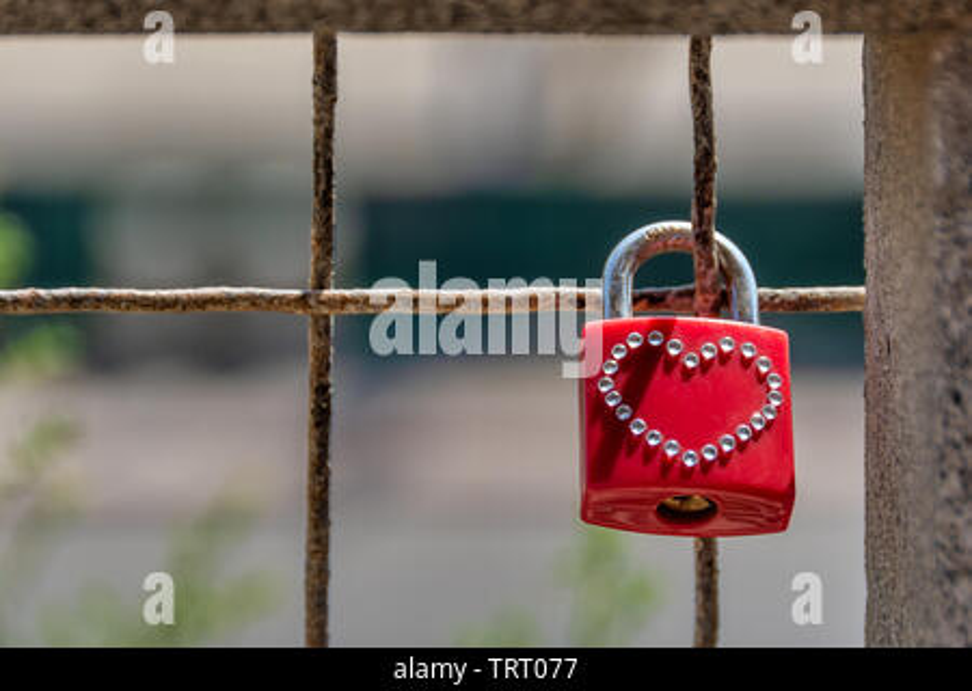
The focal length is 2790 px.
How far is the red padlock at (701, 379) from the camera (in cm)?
50.2
